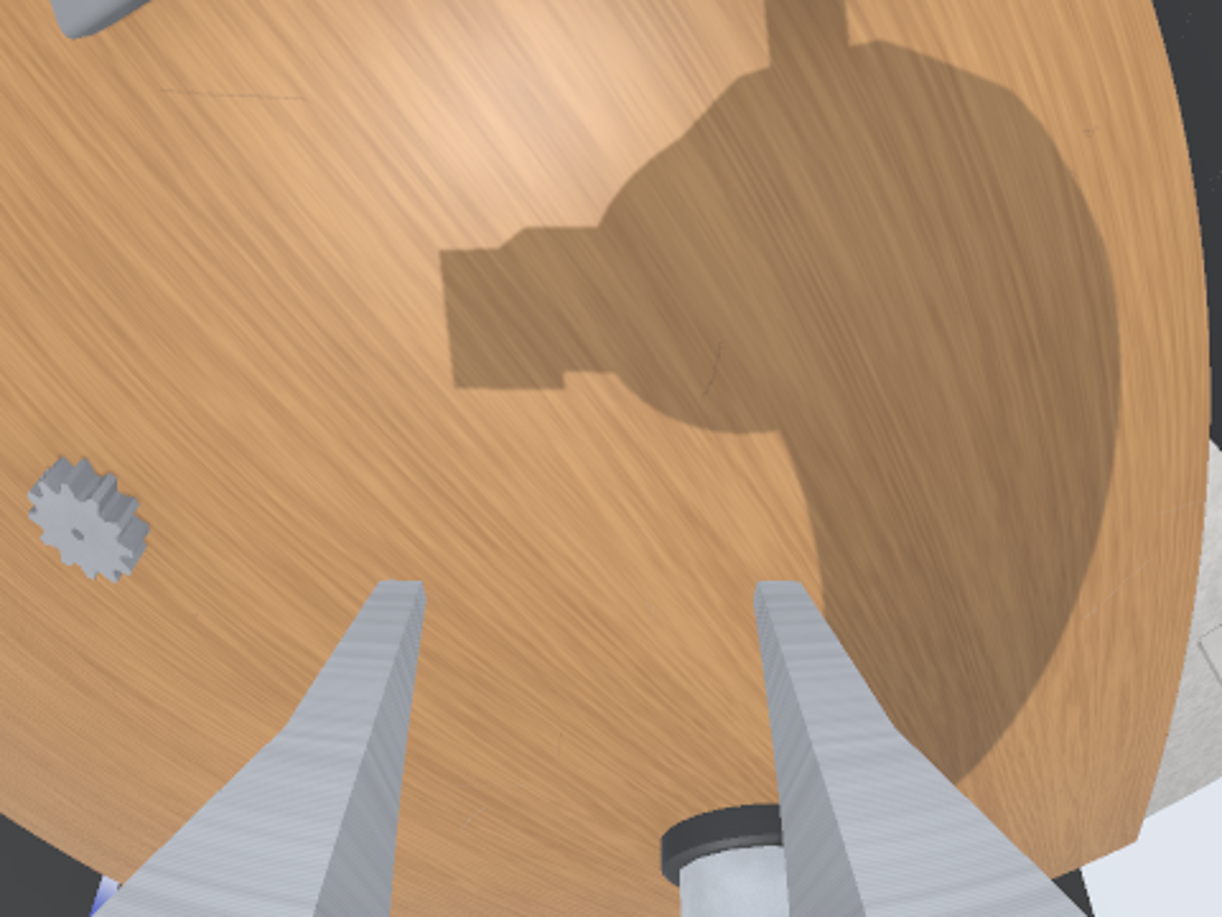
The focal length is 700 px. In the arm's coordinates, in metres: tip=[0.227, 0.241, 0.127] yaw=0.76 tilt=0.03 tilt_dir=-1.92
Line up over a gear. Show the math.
Gear: pixel (87, 520)
Where the gripper would land: (597, 376)
Error right in the image ≈ -0.162 m
Error up in the image ≈ -0.043 m
Image right, in the arm's axes = (cos(yaw), sin(yaw)) = (cos(0.76), sin(0.76)) = (0.725, 0.689)
Image up, in the arm's axes = (-sin(yaw), cos(yaw)) = (-0.689, 0.725)
Move = error right × image right + error up × image up = -0.162 × (0.725, 0.689) + (-0.043) × (-0.689, 0.725) = (-0.088, -0.143) m
Goal = tip + move = (0.227, 0.241) + (-0.088, -0.143) = (0.139, 0.098) m
Distance to move = √((-0.088)² + (-0.143)²) = 0.168 m
Lined up already (within 0.02 m)? 0.168 ≥ 0.02, so no
